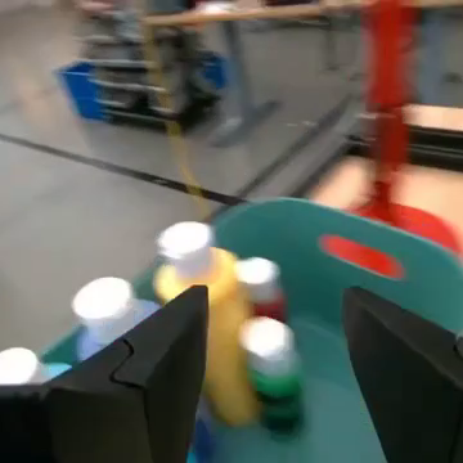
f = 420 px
From the jaws, how far left or right is the white cap seen at (187, 238)?
Answer: 4.0 centimeters left
Approach-axis distance from fingertips to the white cap seen at (187, 238), please.
Answer: 12.4 centimeters
depth from camera for the red bottle
Answer: 29.0 centimeters
